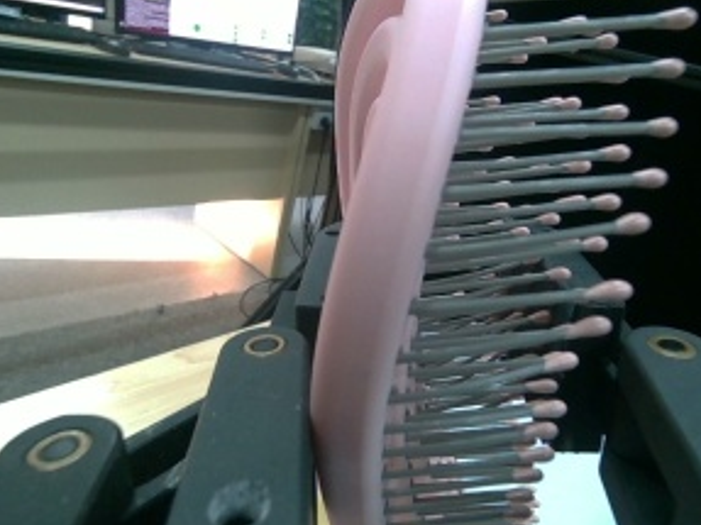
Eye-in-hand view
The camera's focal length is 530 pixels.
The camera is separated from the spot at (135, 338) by 1.55m.
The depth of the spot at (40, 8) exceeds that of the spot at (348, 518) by 1.41m.
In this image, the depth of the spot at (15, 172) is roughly 1.32m.
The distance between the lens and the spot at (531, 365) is 0.08m.
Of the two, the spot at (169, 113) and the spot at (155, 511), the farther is the spot at (169, 113).
